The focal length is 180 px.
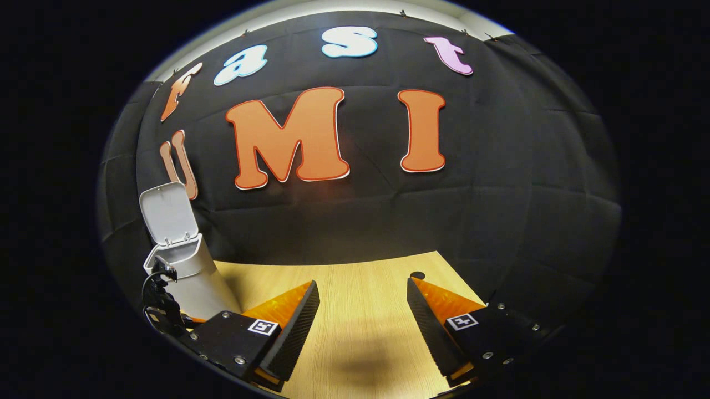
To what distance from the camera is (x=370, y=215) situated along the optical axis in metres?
0.621

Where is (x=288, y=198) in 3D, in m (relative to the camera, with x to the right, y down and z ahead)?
(-0.218, -0.023, 0.562)

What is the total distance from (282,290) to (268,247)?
7.78 inches

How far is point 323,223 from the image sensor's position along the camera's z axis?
0.613 metres

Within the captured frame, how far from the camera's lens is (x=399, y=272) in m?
0.622

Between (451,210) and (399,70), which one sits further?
(451,210)

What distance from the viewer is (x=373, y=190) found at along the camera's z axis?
1.926 feet

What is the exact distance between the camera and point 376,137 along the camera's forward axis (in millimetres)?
521

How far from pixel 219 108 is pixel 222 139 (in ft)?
0.432

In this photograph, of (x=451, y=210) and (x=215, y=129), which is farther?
(x=451, y=210)

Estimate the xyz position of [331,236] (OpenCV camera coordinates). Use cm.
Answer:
(-8.5, 13.1, 63.7)

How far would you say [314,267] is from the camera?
680 millimetres

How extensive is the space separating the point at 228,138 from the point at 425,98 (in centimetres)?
67.7

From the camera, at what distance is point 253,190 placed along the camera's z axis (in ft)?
1.759

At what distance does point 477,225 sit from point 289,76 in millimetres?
1004

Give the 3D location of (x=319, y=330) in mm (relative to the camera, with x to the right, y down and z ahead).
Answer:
(-98, 391, 376)

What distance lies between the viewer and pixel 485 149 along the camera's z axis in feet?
1.829

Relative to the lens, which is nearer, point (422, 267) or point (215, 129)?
point (215, 129)

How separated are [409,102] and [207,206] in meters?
0.853

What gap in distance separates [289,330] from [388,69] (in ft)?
2.288

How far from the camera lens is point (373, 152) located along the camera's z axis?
539mm
